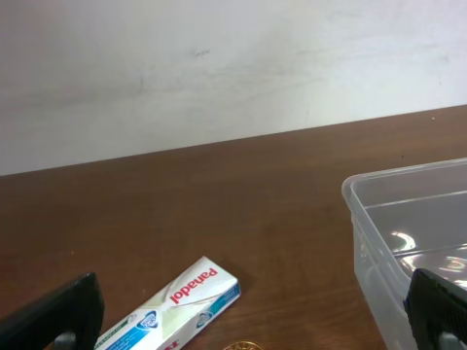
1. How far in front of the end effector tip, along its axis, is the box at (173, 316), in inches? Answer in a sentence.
The along-axis distance from the fingertips to the box at (173, 316) works out to 4 in.
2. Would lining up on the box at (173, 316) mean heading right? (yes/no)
no
